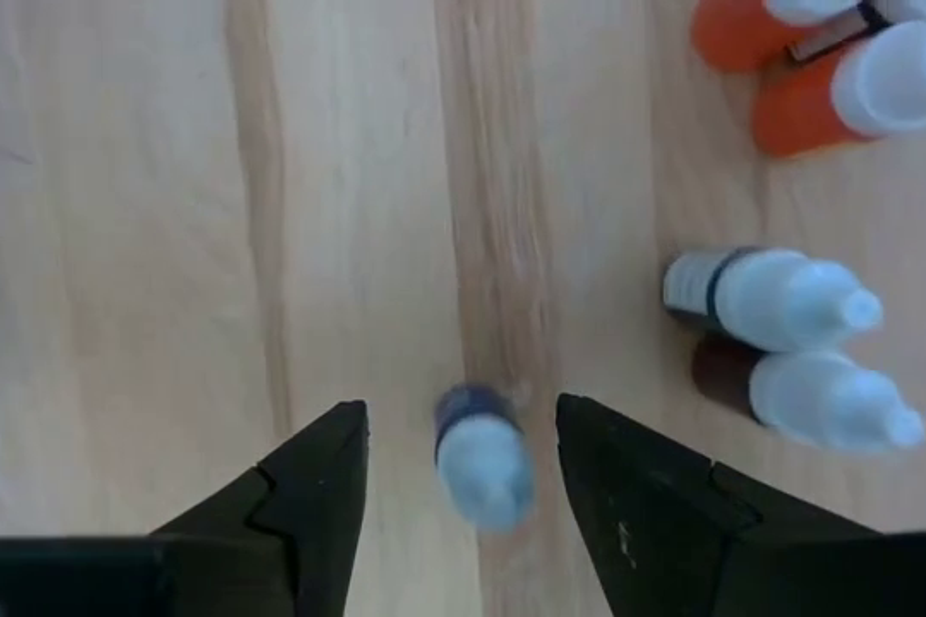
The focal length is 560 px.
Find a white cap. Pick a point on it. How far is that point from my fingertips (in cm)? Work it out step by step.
Where the fingertips would meet: pixel (458, 411), depth ≈ 11.0 cm
White cap: pixel (832, 403), depth ≈ 9.0 cm
Forward = object depth - fingertip depth = 9.0 - 11.0 = -2.0 cm
Right of the fingertips ≈ 5.9 cm
Down from the fingertips ≈ -0.4 cm
Distance = √(forward² + right² + down²) = √((-2.0)² + 5.9² + (-0.4)²) = 6.2 cm
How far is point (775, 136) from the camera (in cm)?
11.8
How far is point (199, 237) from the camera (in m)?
0.13
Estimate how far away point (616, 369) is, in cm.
13.2
